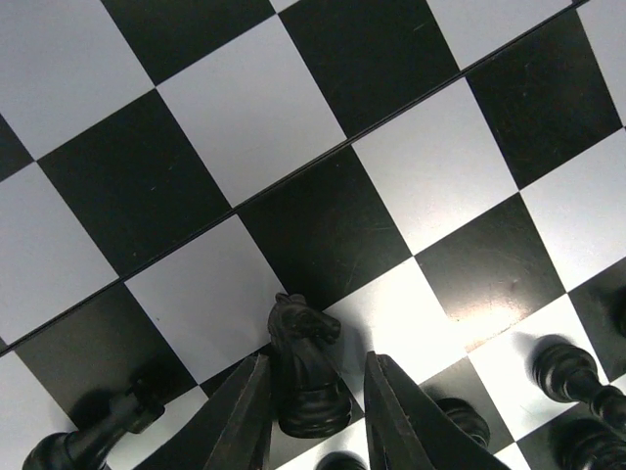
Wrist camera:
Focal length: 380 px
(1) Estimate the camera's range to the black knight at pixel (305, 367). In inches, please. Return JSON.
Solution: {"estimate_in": 3.5}
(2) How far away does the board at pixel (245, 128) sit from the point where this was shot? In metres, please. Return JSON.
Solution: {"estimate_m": 0.088}
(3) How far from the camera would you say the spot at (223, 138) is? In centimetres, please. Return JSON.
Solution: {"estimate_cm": 8.8}
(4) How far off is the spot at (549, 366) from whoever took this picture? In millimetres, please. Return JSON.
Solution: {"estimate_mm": 100}
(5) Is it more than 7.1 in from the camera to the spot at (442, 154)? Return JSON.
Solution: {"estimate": false}
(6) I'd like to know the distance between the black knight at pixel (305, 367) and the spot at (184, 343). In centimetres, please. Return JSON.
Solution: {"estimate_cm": 3.1}
